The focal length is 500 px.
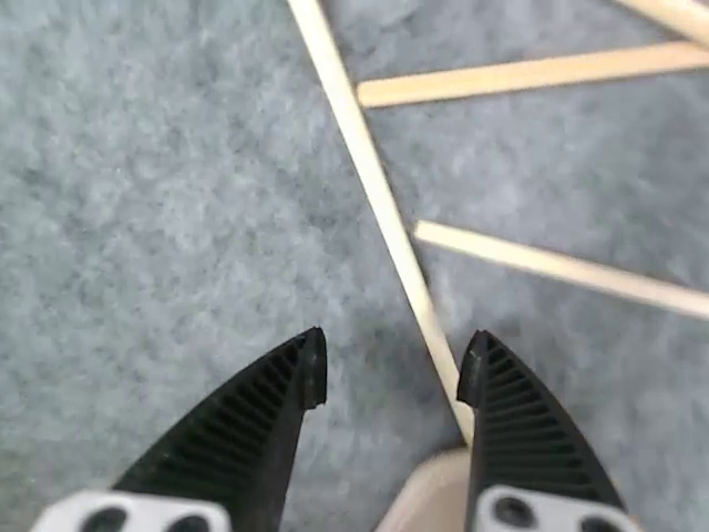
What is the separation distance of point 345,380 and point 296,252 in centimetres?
4.4

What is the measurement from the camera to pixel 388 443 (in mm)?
162

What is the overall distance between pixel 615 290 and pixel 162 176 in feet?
0.407

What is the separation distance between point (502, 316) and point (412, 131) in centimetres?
5.8

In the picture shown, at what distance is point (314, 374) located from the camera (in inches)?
4.65

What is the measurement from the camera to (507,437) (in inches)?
3.63

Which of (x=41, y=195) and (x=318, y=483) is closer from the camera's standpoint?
(x=41, y=195)

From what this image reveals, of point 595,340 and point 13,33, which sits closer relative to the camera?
point 13,33

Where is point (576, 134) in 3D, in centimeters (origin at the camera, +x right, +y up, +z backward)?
(5.1, 3.2, -12.2)

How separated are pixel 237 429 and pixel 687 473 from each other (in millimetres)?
156

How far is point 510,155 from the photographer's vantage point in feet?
0.406

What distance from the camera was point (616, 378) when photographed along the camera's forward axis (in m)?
0.151

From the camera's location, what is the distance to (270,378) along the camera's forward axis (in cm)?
11.1

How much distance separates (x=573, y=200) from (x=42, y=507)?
0.202m

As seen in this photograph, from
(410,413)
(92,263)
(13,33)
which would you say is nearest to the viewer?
(13,33)

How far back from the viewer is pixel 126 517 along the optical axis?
7.1 centimetres

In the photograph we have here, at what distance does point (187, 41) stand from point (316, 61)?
1.14 inches

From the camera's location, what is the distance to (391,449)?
0.163 metres

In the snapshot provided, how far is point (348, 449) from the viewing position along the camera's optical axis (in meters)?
0.163

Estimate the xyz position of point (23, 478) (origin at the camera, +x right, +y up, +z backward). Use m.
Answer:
(-0.117, -0.072, -0.170)

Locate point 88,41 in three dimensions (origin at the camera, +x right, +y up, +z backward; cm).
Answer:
(-6.2, 5.1, -11.3)

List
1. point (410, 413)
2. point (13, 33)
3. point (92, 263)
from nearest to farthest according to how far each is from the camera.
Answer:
point (13, 33)
point (92, 263)
point (410, 413)

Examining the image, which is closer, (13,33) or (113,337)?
(13,33)
